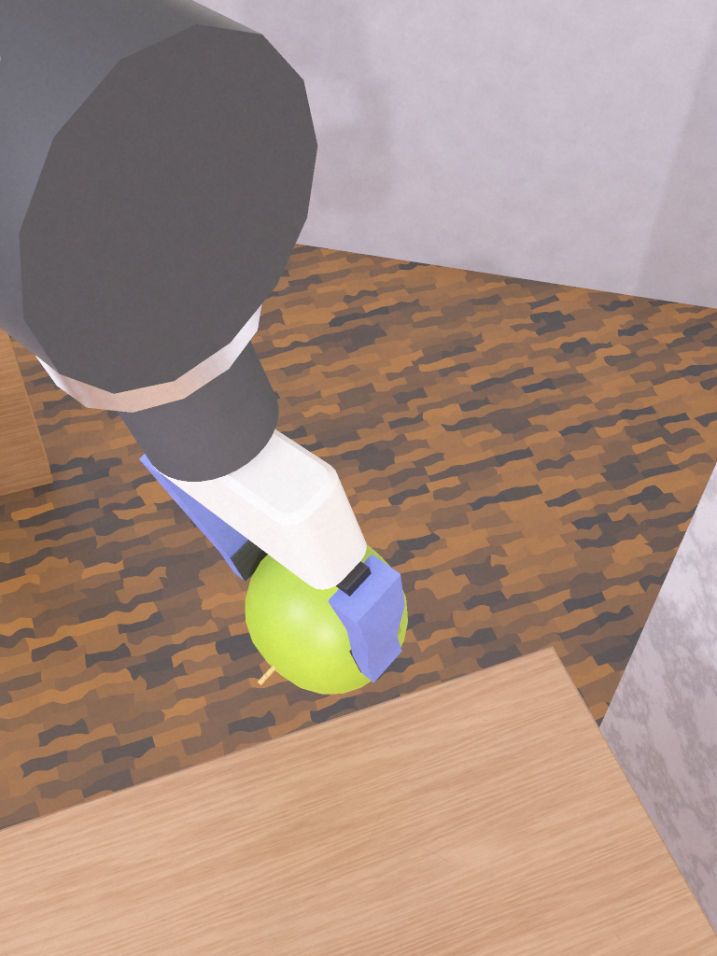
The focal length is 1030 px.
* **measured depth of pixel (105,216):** 9.1 in
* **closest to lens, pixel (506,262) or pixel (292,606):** pixel (292,606)
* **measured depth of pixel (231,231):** 10.5 in
